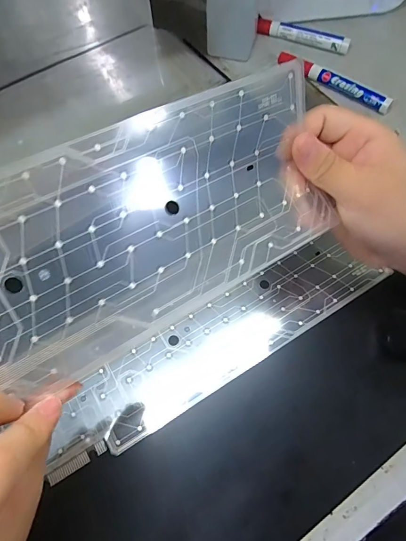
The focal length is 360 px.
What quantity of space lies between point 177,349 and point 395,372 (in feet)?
0.57

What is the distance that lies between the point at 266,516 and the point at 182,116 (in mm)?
266

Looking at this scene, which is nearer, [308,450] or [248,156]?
[248,156]

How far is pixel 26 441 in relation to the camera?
0.504 ft

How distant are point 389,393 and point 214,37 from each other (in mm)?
420

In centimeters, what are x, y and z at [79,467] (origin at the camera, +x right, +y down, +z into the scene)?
(-9.2, 14.6, 26.5)

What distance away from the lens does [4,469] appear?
14.0 centimetres

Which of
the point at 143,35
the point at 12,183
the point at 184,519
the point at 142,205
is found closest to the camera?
the point at 12,183

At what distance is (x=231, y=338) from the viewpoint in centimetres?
29.9

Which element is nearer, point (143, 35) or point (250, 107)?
point (250, 107)

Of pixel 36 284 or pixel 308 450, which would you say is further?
pixel 308 450

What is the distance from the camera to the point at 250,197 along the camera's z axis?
229 mm

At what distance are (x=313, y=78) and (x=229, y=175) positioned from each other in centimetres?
27.5

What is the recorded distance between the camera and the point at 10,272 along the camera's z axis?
0.18 m

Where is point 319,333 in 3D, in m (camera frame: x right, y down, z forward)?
(0.098, 0.053, 0.299)

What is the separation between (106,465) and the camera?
265mm

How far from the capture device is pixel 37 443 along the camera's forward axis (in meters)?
0.16

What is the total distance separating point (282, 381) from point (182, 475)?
0.10 meters

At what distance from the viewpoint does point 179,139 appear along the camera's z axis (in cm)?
20.0

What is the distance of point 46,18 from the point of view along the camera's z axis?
0.37 meters

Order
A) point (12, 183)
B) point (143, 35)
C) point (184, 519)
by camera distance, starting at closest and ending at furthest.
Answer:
1. point (12, 183)
2. point (184, 519)
3. point (143, 35)

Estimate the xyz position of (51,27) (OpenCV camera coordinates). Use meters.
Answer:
(-0.161, -0.258, 0.379)

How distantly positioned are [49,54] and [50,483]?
41.8 cm
